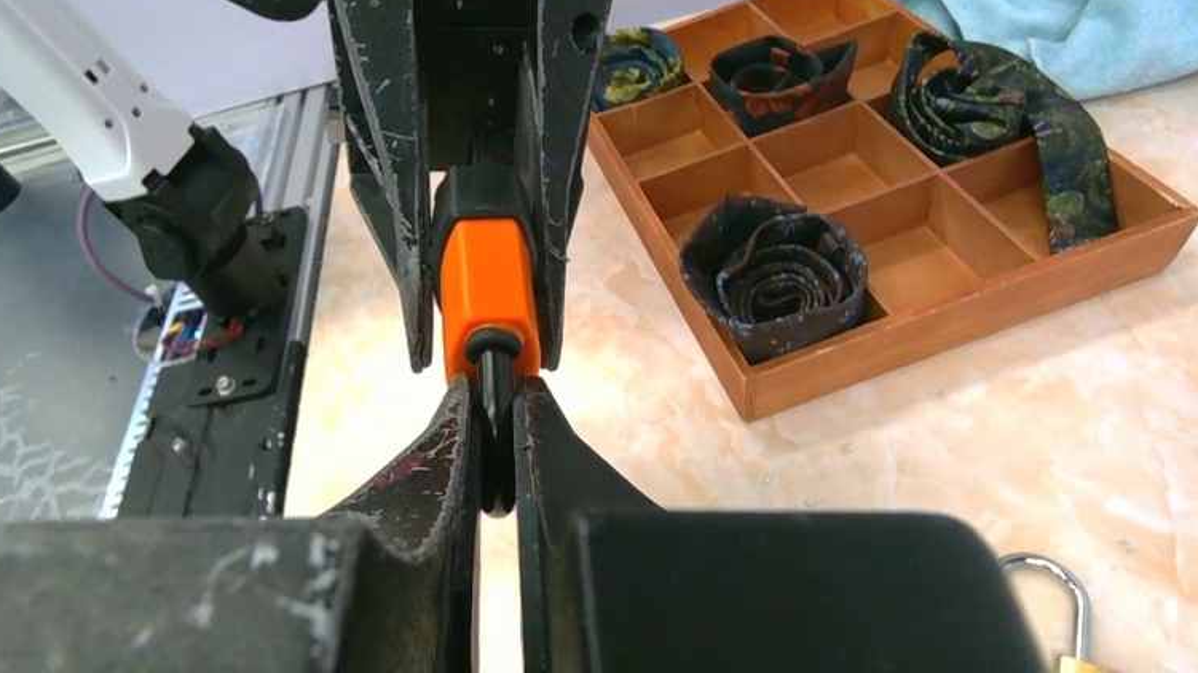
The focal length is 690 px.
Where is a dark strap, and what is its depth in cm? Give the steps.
Pixel: (965, 107)
Edge pixels: (905, 53), (1115, 214)
Apparent size = √((1115 - 905)² + (214 - 53)²) = 265 px
Actual size ≈ 15.8 cm
Distance from the camera = focal length · actual size / apparent size = 690 · 15.8 / 265 = 41.1 cm
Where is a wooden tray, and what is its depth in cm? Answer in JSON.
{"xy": [946, 225], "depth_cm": 42.9}
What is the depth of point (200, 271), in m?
0.490
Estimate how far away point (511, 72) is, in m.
0.196
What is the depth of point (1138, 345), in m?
0.373
